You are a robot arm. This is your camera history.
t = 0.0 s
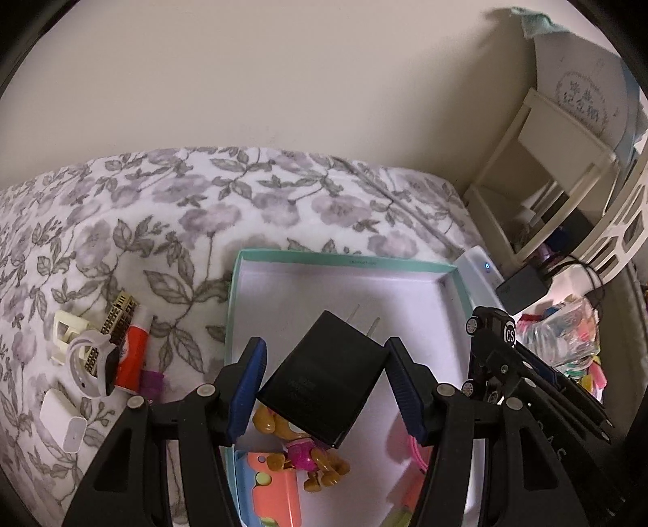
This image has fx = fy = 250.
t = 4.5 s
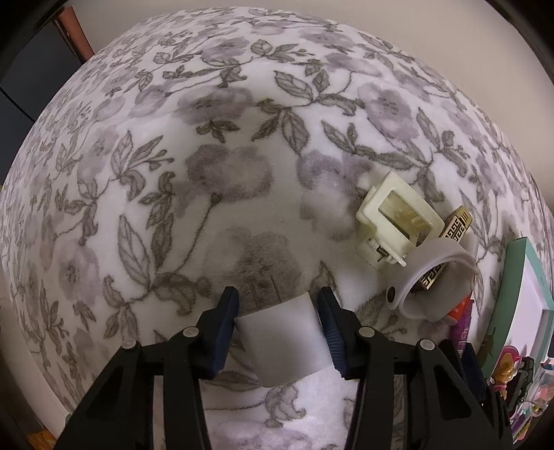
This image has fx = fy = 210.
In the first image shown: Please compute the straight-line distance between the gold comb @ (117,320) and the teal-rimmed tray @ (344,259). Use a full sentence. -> The distance from the gold comb @ (117,320) to the teal-rimmed tray @ (344,259) is 207 mm.
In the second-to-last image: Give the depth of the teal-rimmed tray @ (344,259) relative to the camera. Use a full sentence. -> The teal-rimmed tray @ (344,259) has a depth from the camera of 223 mm.
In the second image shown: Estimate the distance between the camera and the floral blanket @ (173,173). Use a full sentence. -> In camera coordinates, the floral blanket @ (173,173) has a depth of 139 mm.
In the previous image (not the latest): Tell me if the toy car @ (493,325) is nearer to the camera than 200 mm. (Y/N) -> Y
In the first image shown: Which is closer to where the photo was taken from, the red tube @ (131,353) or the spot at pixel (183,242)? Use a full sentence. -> Between the red tube @ (131,353) and the spot at pixel (183,242), the one that comes first in depth is the red tube @ (131,353).
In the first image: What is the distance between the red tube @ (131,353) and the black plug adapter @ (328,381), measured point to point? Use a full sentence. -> The red tube @ (131,353) and the black plug adapter @ (328,381) sit about 153 mm from each other.
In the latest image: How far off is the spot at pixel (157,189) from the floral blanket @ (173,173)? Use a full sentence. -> The floral blanket @ (173,173) and the spot at pixel (157,189) are 17 mm apart.
